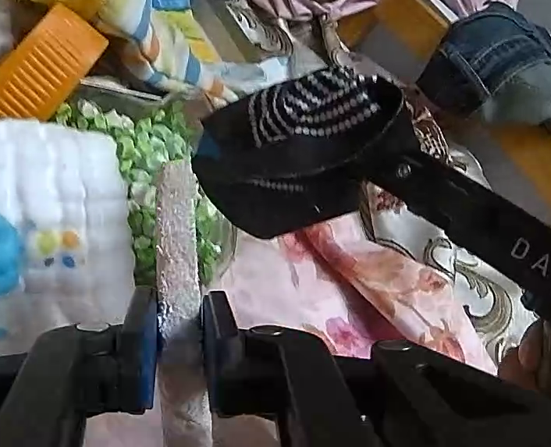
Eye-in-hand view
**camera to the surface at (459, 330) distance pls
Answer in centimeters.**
From the lens, the surface at (459, 330) is about 42.7 centimeters away.

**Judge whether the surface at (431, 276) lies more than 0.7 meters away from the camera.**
No.

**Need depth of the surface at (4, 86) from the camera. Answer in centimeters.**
Looking through the camera, the surface at (4, 86) is about 28.2 centimeters away.

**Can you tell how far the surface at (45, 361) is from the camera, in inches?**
In camera coordinates, the surface at (45, 361) has a depth of 3.5 inches.

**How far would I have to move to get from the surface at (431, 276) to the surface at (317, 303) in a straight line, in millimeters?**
Straight-line distance, the surface at (431, 276) to the surface at (317, 303): 98 millimeters.

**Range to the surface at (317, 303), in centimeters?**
The surface at (317, 303) sits 42.0 centimeters from the camera.

